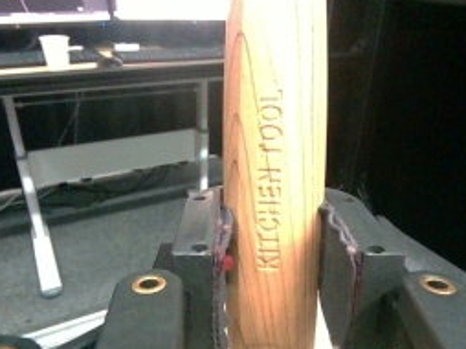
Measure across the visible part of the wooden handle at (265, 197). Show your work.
Real size ≈ 2.4 cm
Endpoints: (224, 197), (321, 197)
Size in pixels = 321 - 224 = 97 px
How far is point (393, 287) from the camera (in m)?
0.077
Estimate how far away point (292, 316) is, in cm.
9.8
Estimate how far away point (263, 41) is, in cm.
8.8
